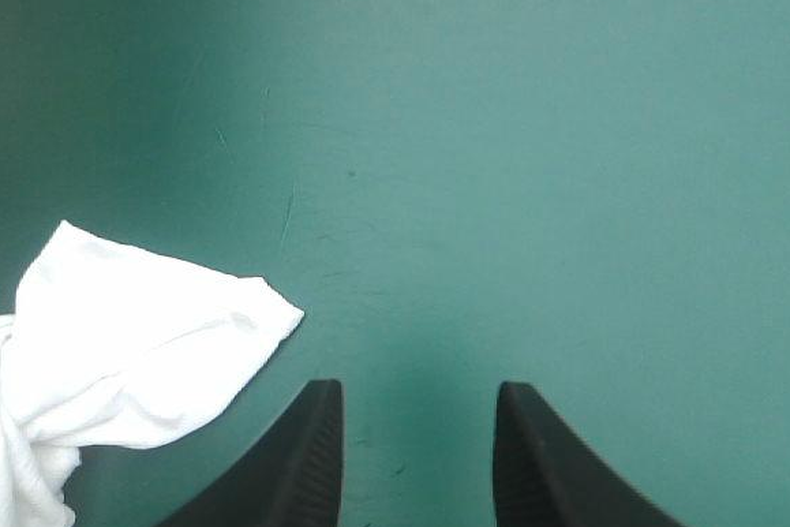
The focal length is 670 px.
The forward offset of the crumpled T-shirt at x=127, y=346 from the gripper's fingertips along the gripper's axis is 20.5 centimetres.
To line the gripper up with the crumpled T-shirt at x=127, y=346, it needs to move 14.7 centimetres to the left.
